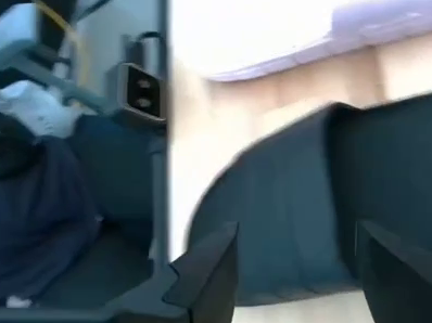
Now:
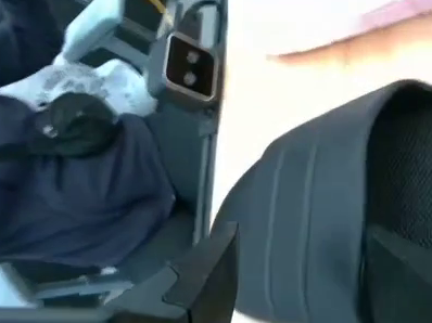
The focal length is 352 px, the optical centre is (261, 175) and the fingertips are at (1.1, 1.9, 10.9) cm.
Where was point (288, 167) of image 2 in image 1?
[258, 173]
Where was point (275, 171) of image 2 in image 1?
[246, 177]
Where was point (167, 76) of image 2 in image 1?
[126, 100]
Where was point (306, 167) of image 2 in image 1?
[275, 173]
